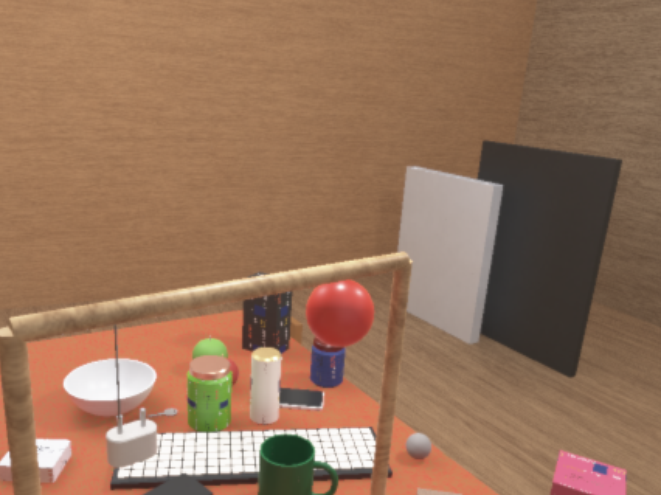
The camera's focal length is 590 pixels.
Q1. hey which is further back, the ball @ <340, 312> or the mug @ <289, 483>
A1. mug

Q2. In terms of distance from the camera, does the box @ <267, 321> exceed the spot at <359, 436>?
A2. yep

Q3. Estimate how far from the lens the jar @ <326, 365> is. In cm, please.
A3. 119.2

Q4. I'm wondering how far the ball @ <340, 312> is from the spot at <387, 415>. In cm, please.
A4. 17.5

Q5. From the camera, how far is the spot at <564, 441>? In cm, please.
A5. 262.8

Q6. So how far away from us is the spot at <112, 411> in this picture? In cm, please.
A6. 101.5

